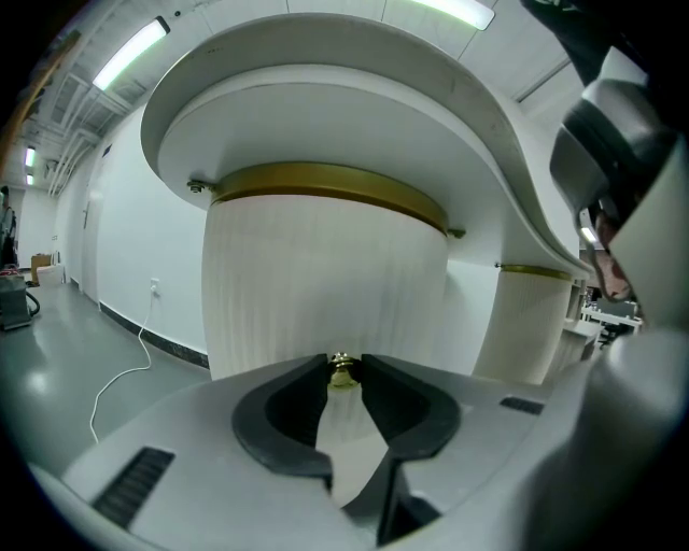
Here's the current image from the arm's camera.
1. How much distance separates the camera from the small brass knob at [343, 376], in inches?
3.8 in
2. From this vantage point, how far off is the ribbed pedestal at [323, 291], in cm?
10.9 cm
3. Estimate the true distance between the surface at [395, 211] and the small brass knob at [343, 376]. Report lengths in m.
0.124 m
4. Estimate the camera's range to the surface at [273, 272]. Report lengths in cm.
10.7 cm
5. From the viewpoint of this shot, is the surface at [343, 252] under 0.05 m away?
no
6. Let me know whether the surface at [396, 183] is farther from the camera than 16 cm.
no
